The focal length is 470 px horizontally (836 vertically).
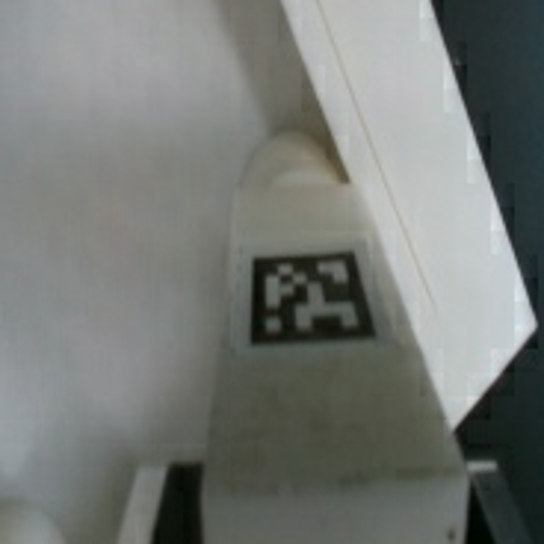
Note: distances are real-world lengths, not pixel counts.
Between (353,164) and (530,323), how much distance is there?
2.20 inches

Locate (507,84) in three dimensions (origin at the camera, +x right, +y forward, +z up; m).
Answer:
(0.071, 0.139, 0.032)

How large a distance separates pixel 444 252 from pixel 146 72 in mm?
87

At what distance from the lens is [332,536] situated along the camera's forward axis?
0.06m

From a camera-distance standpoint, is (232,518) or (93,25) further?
(93,25)

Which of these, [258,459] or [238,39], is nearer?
[258,459]

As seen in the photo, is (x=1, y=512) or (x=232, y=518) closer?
(x=232, y=518)

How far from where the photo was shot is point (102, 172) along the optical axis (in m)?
0.14

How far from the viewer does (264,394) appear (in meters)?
0.07

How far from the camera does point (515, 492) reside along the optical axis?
0.554 ft

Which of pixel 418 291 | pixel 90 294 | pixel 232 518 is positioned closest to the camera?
pixel 232 518

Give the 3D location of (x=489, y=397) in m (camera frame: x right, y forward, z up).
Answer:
(0.075, 0.161, -0.024)

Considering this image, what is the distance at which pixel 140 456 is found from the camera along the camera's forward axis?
158 millimetres

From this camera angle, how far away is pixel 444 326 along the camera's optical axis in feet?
0.41

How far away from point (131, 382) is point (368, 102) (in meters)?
0.09

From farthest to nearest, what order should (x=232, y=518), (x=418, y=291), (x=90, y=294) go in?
(x=90, y=294) > (x=418, y=291) > (x=232, y=518)

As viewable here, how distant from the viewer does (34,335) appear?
0.15 m

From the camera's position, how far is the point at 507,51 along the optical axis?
137 mm

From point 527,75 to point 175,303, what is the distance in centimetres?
11.5

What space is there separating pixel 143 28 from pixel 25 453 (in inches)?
3.50

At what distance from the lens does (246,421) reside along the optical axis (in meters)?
0.07

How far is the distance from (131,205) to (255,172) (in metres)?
0.04

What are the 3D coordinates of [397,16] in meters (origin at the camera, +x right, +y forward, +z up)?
(0.029, 0.107, 0.033)
